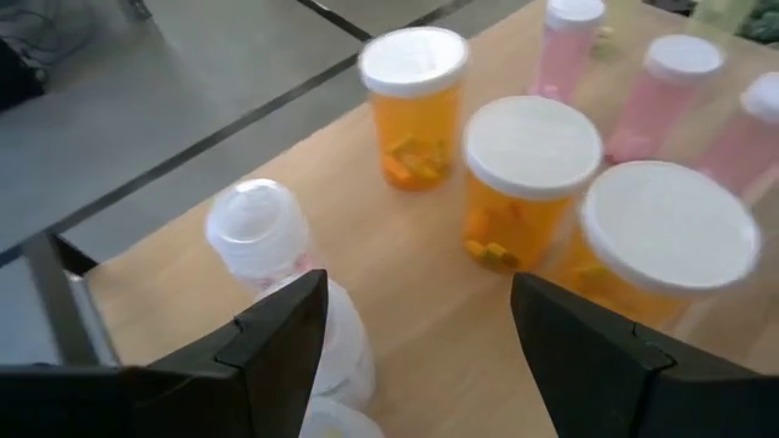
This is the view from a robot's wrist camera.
Input: A person stands opposite the camera, facing it. Is 'reach right from the pink bottle at (683, 60)' the right advice for getting the white cap at (533, 146)?
Output: Yes.
Input: If this photo were cut into a left photo and a right photo, which one, right or left, would the white cap at (533, 146) mostly fit into?
Output: Right.
Input: In top-left-origin pixel coordinates, would checking whether the y of the white cap at (533, 146) exceeds the y of the pink bottle at (683, 60) return true?
Output: Yes.
